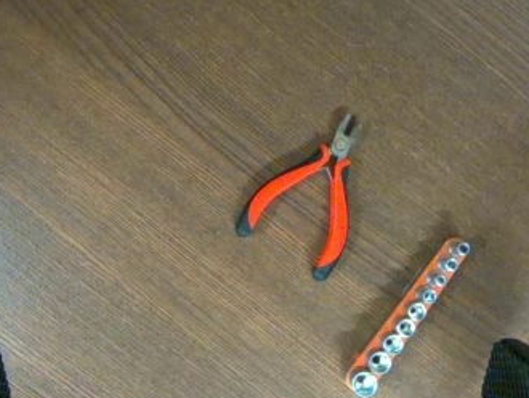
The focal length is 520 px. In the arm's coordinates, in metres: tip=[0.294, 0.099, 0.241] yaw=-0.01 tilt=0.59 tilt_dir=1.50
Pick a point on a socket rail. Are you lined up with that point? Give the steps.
Socket rail: pixel (409, 316)
Going straight down, the gripper lands at: (232, 286)
Gap right in the picture ~ 0.113 m
Gap up in the picture ~ -0.017 m
Picture right, in the arm's axes = (cos(yaw), sin(yaw)) = (cos(-0.01), sin(-0.01)) = (1.000, -0.010)
Picture up, in the arm's axes = (-sin(yaw), cos(yaw)) = (0.010, 1.000)
Move = gap right * picture right + gap up * picture up = 0.113 * (1.000, -0.010) + (-0.017) * (0.010, 1.000) = (0.113, -0.018) m
New position = tip + move = (0.294, 0.099) + (0.113, -0.018) = (0.407, 0.081) m
Distance to move = sqrt(0.113**2 + (-0.018)**2) = 0.114 m
Lined up (within 0.02 m)? 0.114 >= 0.02, so no
